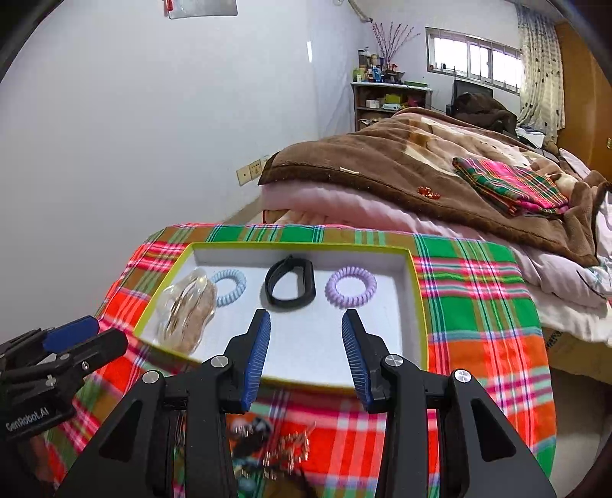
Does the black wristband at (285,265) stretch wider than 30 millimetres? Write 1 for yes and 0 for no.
1
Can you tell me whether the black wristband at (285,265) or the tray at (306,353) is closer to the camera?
tray
